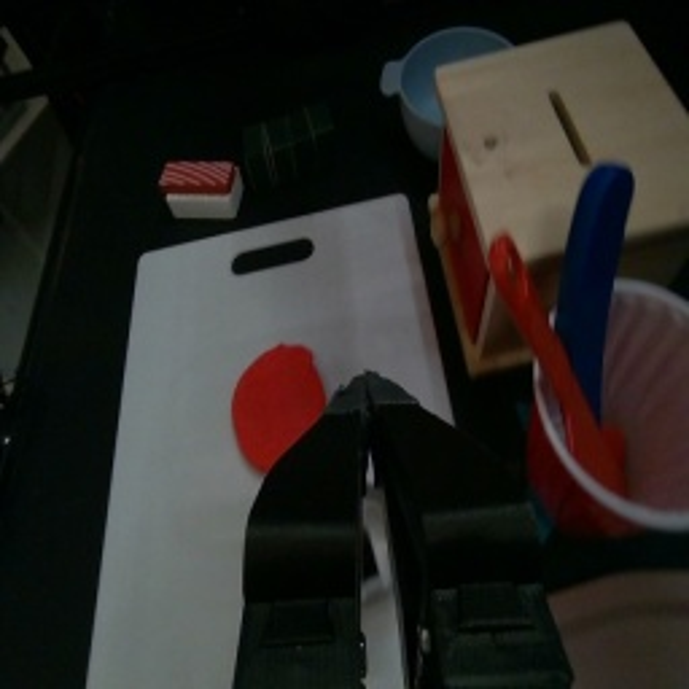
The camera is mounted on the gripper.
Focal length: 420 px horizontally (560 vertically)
> Tell me how far into the scene the spot at pixel x=125, y=292 sits, measured from the camera.
41.5 centimetres
> How far back from the lens is the spot at pixel x=181, y=413?
34.5 centimetres
> Estimate the camera's range to the spot at pixel x=639, y=122.
27.2 centimetres
> Which is farther out, the spot at pixel x=415, y=380 or the spot at pixel x=205, y=639?
the spot at pixel x=415, y=380
> From the camera, how far is the spot at pixel x=203, y=639?
27.0 centimetres
> How much distance lies between the spot at pixel x=181, y=413 and the spot at pixel x=415, y=380, point to point?
19.1 centimetres
> What depth would a depth sensor at the camera report for the spot at pixel x=601, y=141?
27.0 centimetres
> How far apart, point to point, are the spot at pixel x=125, y=292 and the spot at pixel x=205, y=639?
26.5 centimetres
